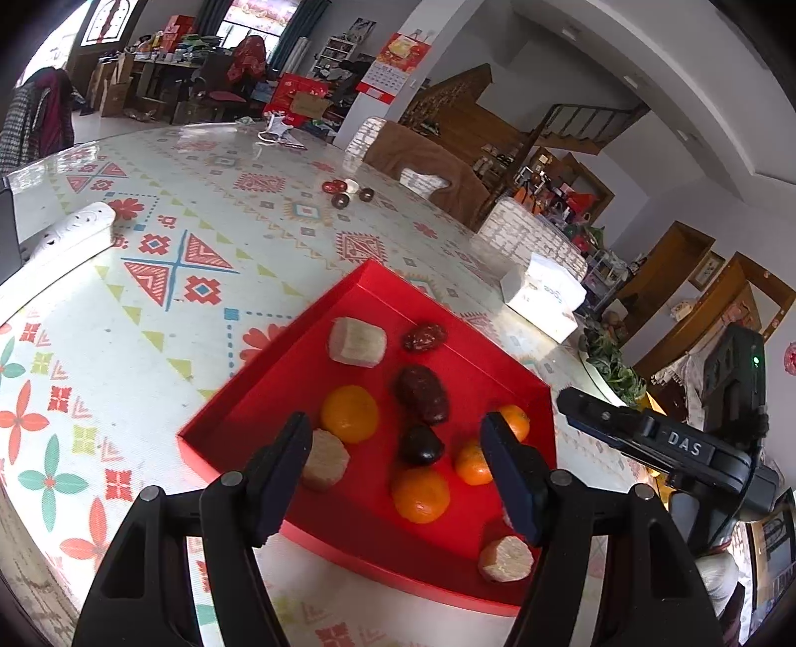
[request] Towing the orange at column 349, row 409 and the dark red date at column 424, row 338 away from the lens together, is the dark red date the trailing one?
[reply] no
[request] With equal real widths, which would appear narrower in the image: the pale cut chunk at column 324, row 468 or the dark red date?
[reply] the dark red date
